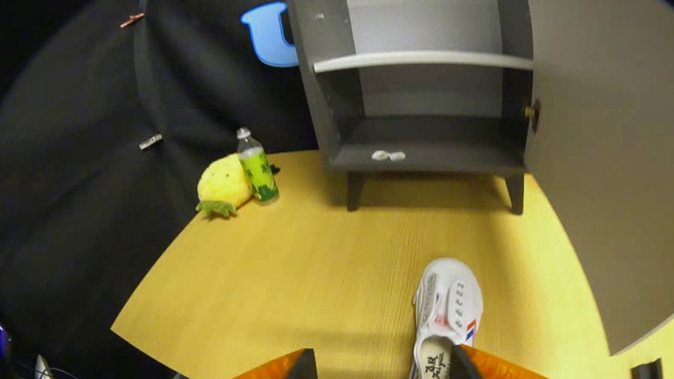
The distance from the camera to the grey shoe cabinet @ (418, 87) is 64.9 cm.
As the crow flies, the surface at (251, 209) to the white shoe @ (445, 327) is 57.3 cm.
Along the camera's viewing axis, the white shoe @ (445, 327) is 26.4 cm out.
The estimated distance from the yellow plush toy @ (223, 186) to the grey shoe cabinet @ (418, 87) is 55.9 cm.
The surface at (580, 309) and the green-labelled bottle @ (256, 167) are 71.8 cm apart.
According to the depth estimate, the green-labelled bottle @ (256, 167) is 65.5 cm from the camera.
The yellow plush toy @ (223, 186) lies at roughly 67.7 cm from the camera.
